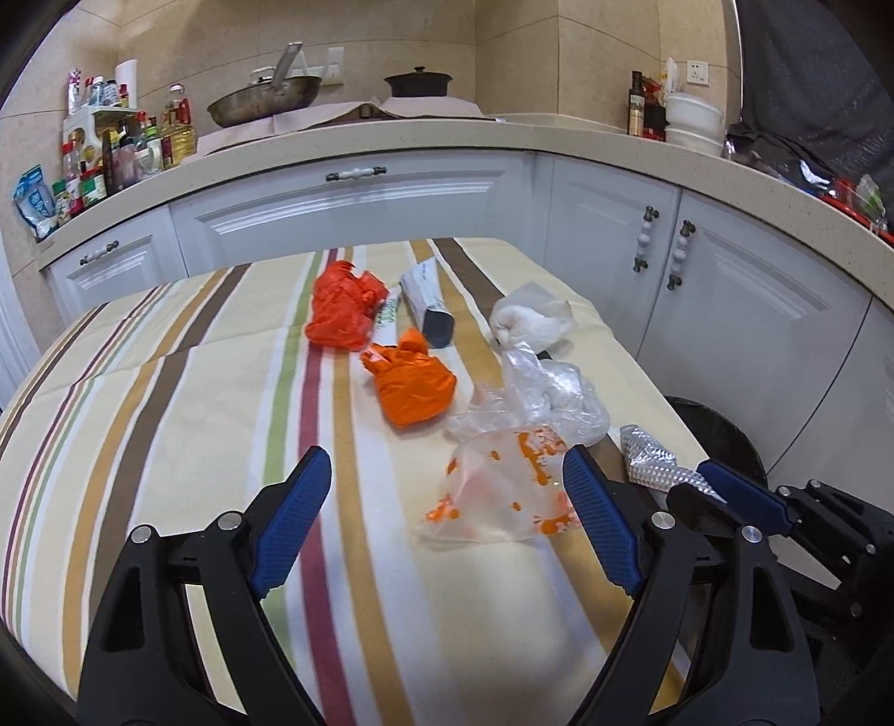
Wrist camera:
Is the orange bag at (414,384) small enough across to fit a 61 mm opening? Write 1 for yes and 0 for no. 1
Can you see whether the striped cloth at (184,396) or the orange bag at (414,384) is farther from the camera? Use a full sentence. Comparing how far the striped cloth at (184,396) and the orange bag at (414,384) are from the camera, the farther is the striped cloth.
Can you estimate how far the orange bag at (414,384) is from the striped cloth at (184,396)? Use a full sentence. The actual distance between the striped cloth at (184,396) and the orange bag at (414,384) is close to 17.9 cm.
